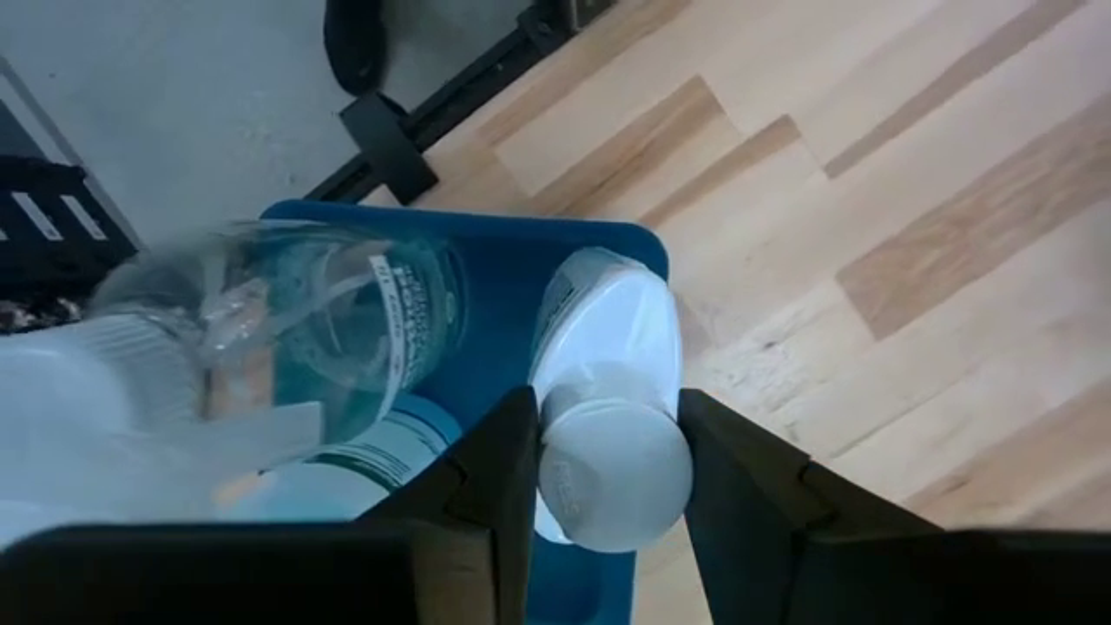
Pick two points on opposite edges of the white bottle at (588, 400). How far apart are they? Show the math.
Physical size ≈ 2.5 cm
Edge pixels: (539, 402), (678, 397)
Size in pixels = √((678 - 539)² + (402 - 397)²) = 139 px
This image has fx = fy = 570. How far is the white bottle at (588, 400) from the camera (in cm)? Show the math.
Distance from the camera = focal length · physical size / size in pixels = 570 · 2.5 / 139 = 10.3 cm
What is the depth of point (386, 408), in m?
0.198
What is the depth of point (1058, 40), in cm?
28.9
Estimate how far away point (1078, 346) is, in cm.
30.9
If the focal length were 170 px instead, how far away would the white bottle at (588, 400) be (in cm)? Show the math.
Distance from the camera = focal length · physical size / size in pixels = 170 · 2.5 / 139 = 3.1 cm
